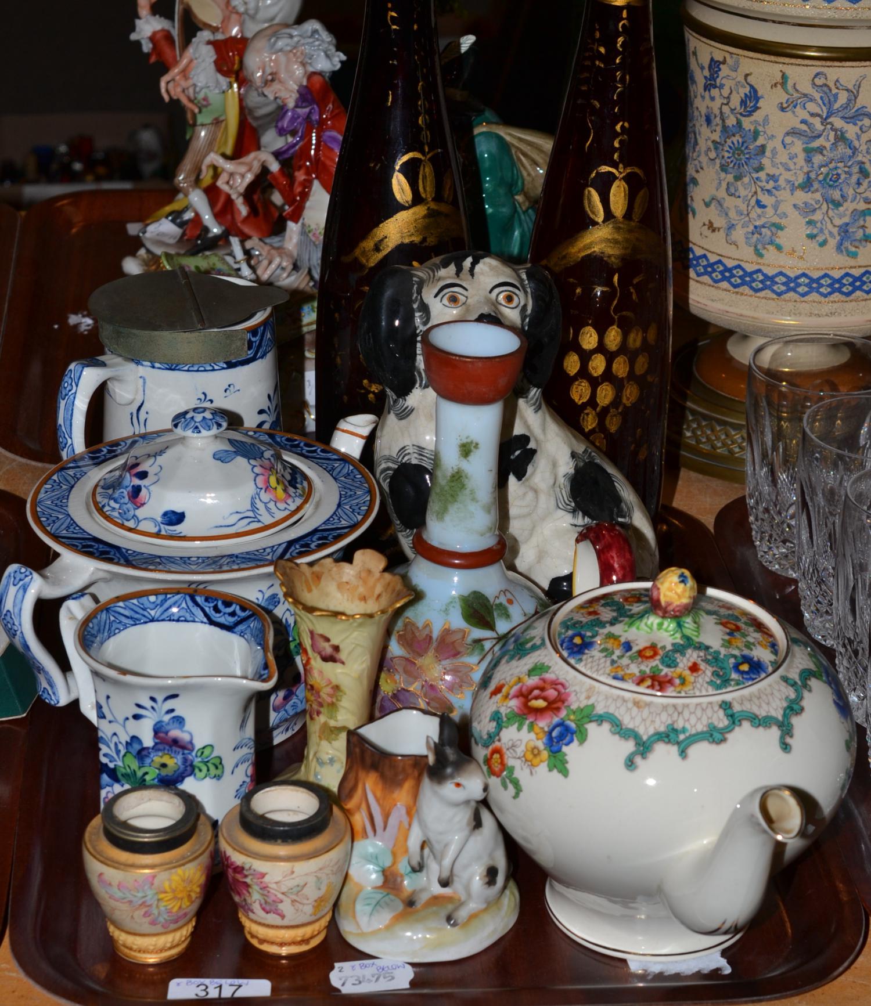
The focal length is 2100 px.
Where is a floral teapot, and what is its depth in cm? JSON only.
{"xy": [661, 760], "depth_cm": 81.5}
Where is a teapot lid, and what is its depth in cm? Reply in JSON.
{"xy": [669, 638], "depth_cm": 83.7}
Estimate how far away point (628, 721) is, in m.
0.822
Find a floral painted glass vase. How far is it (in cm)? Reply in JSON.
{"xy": [457, 530], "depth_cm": 93.0}
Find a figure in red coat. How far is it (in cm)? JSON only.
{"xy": [300, 151], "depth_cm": 125.2}
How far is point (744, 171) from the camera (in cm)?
116.1
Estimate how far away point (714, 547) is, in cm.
118.0
